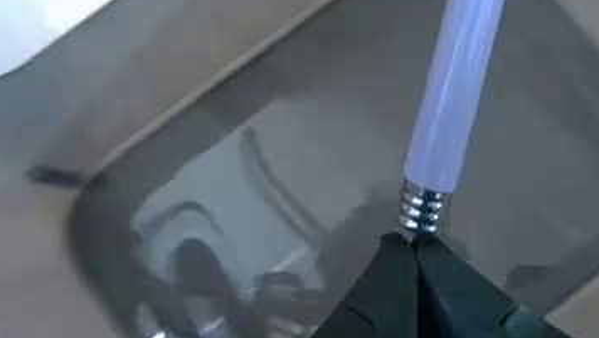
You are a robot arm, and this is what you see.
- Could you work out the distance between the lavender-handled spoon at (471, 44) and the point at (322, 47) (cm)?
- 9.4 cm.
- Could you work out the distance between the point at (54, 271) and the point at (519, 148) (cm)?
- 15.4 cm.
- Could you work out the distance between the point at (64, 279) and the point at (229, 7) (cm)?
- 10.4 cm.
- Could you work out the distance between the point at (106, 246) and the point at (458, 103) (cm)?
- 13.3 cm.
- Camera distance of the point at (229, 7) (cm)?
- 18.7 cm.
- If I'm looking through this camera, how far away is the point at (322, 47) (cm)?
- 17.8 cm.
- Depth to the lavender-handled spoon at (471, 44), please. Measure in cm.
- 8.9 cm.
